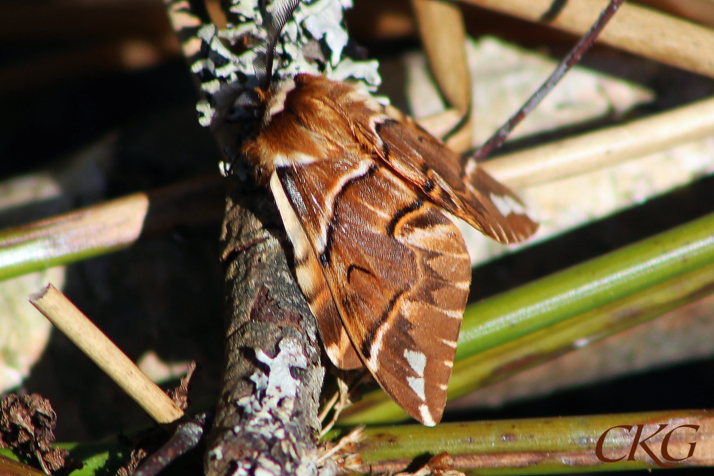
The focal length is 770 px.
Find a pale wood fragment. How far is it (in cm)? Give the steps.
Position in the image: (106, 354)
Edge pixels: (38, 293), (175, 419)
Apparent size = √((175 - 38)² + (419 - 293)²) = 186 px
Real size ≈ 1.7 cm
Depth = focal length × real size / apparent size = 770 × 1.7 / 186 = 7.0 cm
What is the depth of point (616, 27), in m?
0.099
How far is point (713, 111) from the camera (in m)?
0.096
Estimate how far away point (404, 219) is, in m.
0.076
